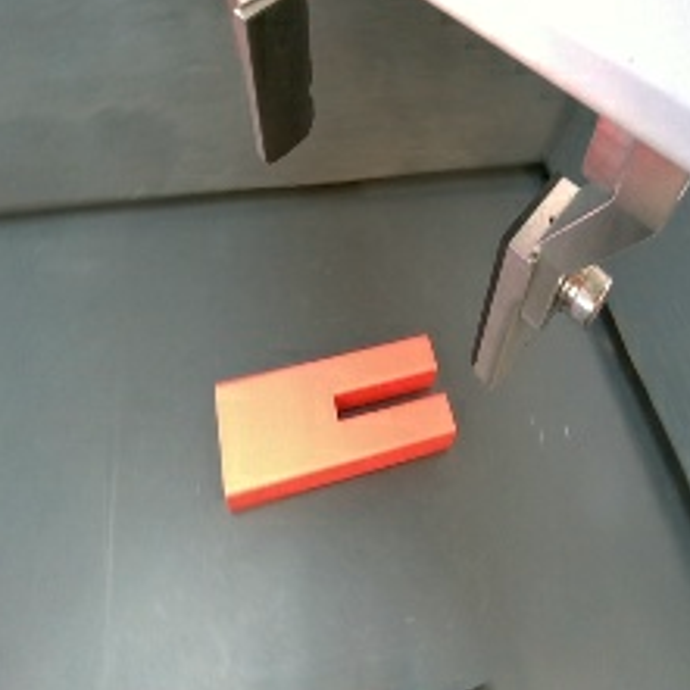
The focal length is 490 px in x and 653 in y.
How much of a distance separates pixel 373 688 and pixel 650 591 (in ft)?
0.402

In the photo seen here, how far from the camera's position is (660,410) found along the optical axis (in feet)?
0.744

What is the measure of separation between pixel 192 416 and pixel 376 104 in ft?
0.539

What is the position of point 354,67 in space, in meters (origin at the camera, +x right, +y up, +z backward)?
(0.005, 0.118, -0.271)

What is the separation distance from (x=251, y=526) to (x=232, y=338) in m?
0.072

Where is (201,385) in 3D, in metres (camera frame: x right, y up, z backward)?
(-0.068, -0.014, -0.233)

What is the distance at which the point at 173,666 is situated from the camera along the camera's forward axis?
184mm

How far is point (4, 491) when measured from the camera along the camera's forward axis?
0.207 meters

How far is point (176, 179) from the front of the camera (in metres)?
0.270

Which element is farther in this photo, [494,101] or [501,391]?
[494,101]

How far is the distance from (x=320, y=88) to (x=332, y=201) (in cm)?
4.8

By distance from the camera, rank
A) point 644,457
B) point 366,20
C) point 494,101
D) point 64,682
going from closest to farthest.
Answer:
1. point 64,682
2. point 644,457
3. point 366,20
4. point 494,101

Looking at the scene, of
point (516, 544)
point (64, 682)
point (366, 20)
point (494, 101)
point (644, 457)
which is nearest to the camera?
point (64, 682)

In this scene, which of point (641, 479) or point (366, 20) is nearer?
point (641, 479)

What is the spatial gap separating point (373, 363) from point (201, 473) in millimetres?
84

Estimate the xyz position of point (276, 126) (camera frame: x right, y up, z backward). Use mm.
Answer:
(-22, 52, -154)

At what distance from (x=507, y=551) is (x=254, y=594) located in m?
0.107

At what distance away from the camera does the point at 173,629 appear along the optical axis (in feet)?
0.622

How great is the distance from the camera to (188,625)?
0.190m

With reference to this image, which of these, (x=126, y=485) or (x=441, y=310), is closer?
(x=126, y=485)

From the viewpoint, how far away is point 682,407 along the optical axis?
0.222 metres

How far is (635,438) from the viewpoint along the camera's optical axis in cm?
23.5

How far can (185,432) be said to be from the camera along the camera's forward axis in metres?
0.223
